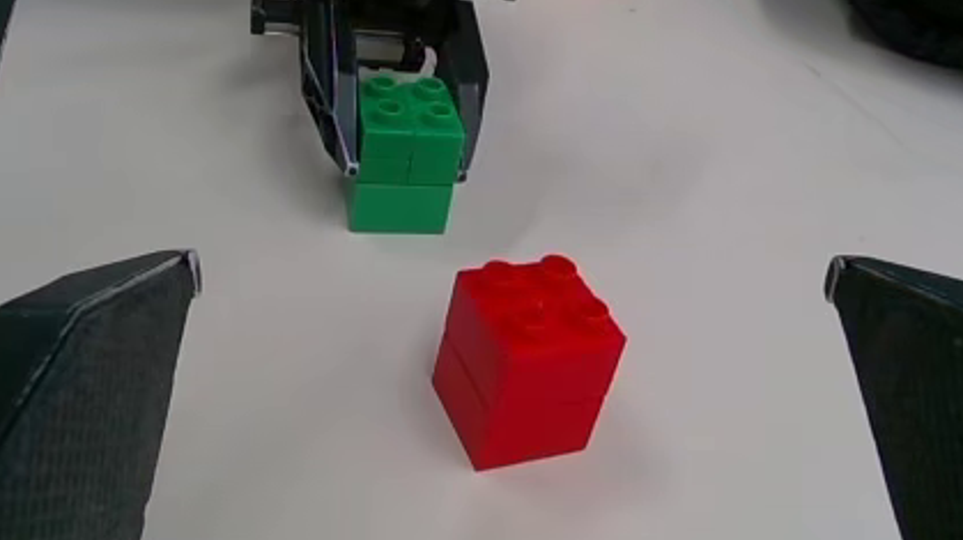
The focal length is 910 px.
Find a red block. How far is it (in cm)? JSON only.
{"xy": [529, 350], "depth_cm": 20.9}
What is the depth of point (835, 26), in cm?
59.5
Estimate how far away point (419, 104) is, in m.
0.292
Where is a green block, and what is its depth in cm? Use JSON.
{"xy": [382, 207], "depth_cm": 29.1}
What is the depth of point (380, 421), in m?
0.229
